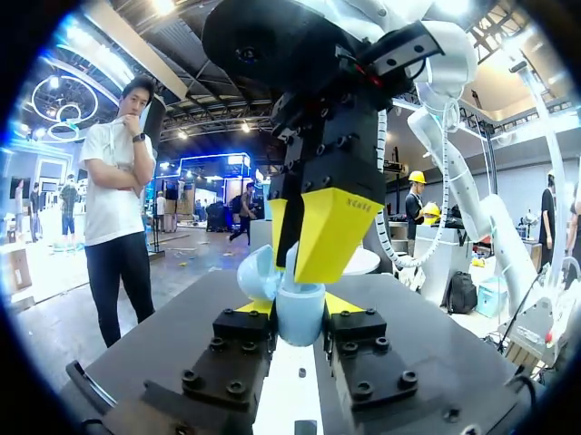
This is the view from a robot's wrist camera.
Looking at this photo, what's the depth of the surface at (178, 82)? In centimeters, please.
250.8
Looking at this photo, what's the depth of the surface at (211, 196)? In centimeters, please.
612.5
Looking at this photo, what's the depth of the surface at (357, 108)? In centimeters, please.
6.1
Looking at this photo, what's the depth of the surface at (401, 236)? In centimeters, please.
244.7
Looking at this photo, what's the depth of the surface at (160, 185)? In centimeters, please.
558.1
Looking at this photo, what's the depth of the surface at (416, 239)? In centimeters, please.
194.3
